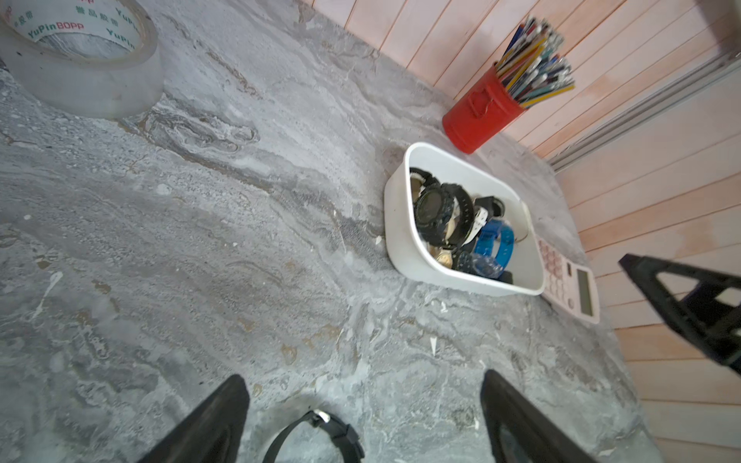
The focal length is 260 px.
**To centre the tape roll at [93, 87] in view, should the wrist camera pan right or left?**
left

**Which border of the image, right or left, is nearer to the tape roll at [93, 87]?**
left

